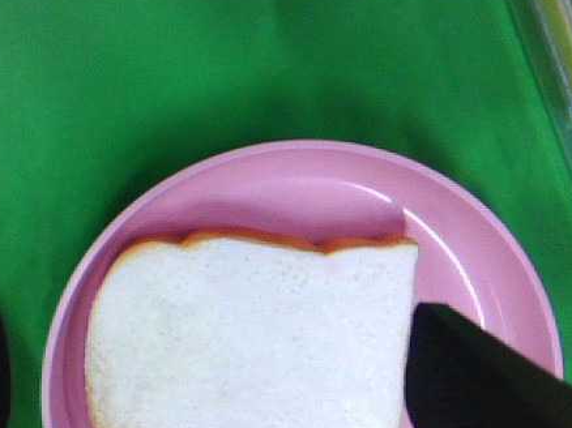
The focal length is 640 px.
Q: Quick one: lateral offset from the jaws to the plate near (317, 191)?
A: 4.9 centimetres to the right.
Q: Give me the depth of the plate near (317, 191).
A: 26.9 centimetres.
